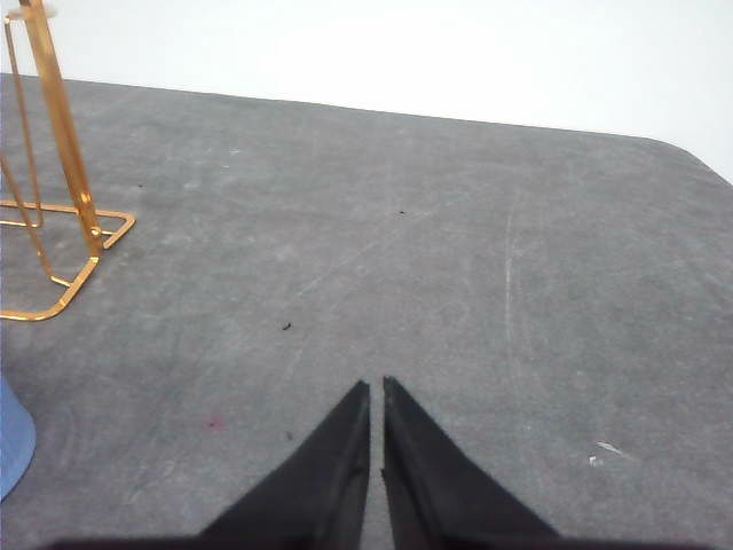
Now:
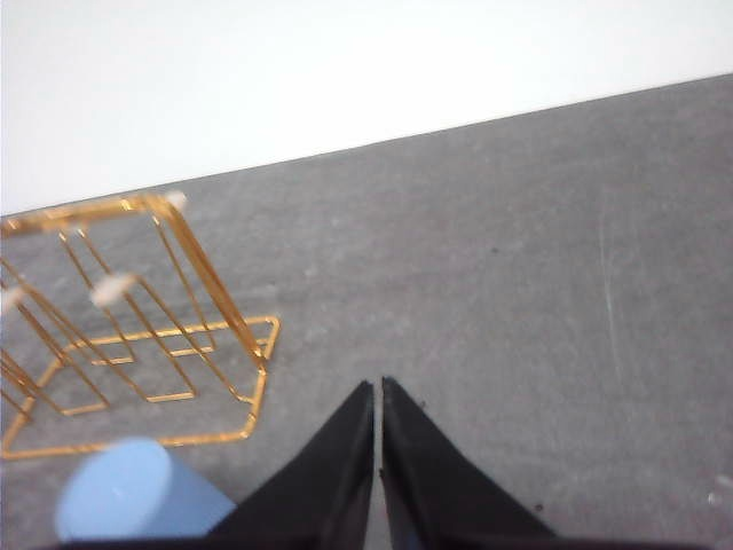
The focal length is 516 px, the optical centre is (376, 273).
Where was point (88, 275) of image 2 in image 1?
out of view
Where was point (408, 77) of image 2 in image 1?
[350, 43]
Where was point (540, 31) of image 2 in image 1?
[486, 40]
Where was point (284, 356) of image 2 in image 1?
[128, 253]
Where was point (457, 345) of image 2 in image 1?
[342, 281]
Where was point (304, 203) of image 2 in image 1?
[203, 129]
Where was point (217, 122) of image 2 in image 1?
[127, 24]
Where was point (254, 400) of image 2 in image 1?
[72, 286]
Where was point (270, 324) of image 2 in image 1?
[123, 220]
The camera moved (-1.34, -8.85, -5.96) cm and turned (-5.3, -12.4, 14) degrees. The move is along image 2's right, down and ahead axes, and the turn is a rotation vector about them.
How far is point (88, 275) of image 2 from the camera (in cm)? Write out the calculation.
In image 1: out of view, so can't triangulate
Estimated depth: about 63.3 cm
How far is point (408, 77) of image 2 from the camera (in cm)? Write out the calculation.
In image 1: (350, 43)
Lens distortion: small
With the camera's turn undone = (350, 43) rotated by (5.3, 12.4, -14) degrees = (399, -17)
Shift in y = -17 - 77 = -94 px
Pixels from centre = -17 - 273 = -290 px
Depth = (focal length * move down - pixels from centre * move ahead) / shift = (516 * (-8.85) - (-290) * (-5.96)) / (-94) = (-4566.6 - 1728.4) / (-94) = -6295 / (-94) = 67.0 cm
